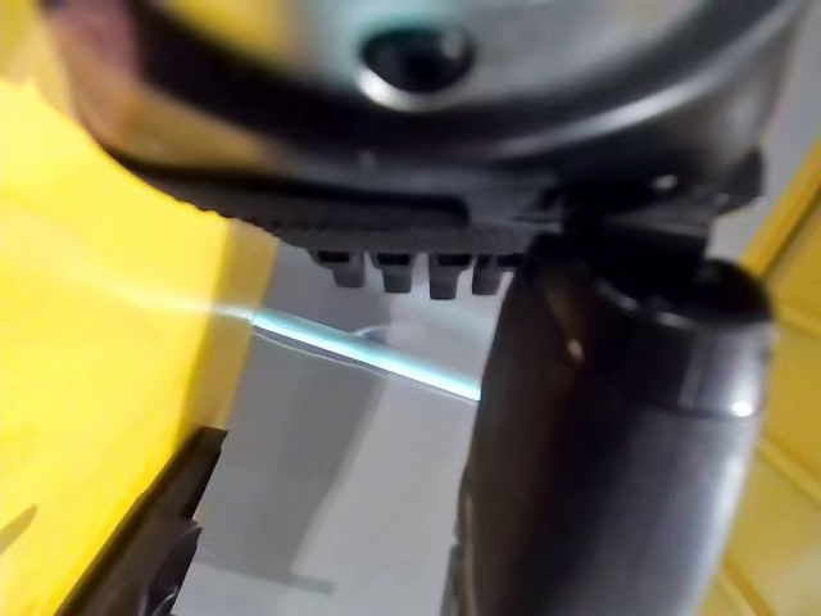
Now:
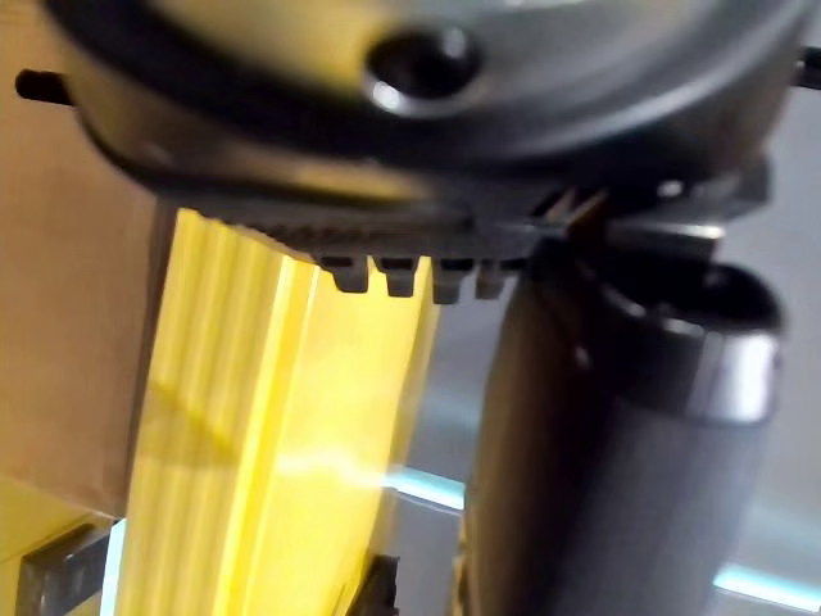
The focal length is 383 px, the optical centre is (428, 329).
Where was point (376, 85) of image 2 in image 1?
moved
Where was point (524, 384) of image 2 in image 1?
on the gripper
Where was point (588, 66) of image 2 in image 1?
moved
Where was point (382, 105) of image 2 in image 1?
moved
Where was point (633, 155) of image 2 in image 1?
on the gripper
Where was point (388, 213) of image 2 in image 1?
on the gripper
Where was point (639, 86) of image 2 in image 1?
moved
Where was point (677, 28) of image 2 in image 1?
moved
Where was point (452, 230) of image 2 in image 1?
on the gripper
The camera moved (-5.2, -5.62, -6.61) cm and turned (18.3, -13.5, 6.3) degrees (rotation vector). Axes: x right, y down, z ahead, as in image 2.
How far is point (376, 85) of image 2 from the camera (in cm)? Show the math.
Match in image 1: it moved, so can't triangulate
Estimated depth ~ 4.4 cm
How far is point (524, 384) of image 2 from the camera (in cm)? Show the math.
Match in image 1: it moves with the camera, so can't triangulate
Estimated depth ~ 6.1 cm
